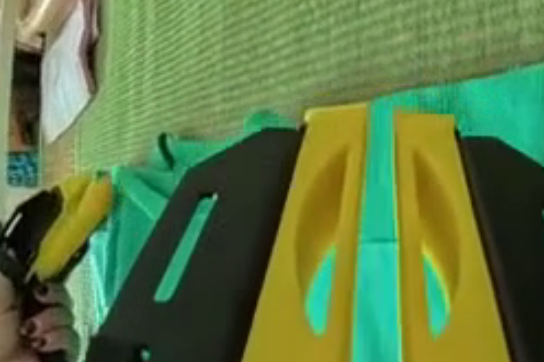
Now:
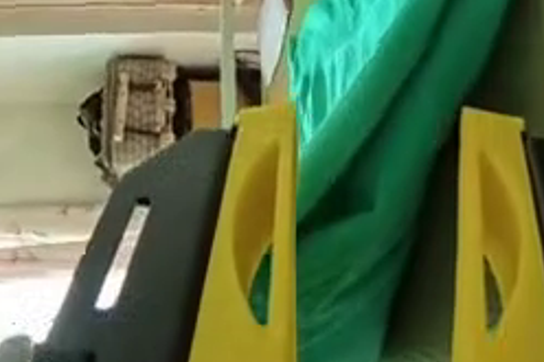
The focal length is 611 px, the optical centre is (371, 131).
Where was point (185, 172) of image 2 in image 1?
moved
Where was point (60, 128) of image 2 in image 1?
out of view
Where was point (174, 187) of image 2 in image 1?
moved
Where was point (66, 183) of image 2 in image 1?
out of view
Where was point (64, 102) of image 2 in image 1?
out of view
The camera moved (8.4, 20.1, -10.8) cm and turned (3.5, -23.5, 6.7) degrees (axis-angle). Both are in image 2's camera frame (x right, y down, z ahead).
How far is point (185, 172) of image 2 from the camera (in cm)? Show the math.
In image 1: it moved, so can't triangulate
Depth: about 9.7 cm
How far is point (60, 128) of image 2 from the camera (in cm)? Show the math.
In image 1: out of view, so can't triangulate
Depth: about 291.9 cm
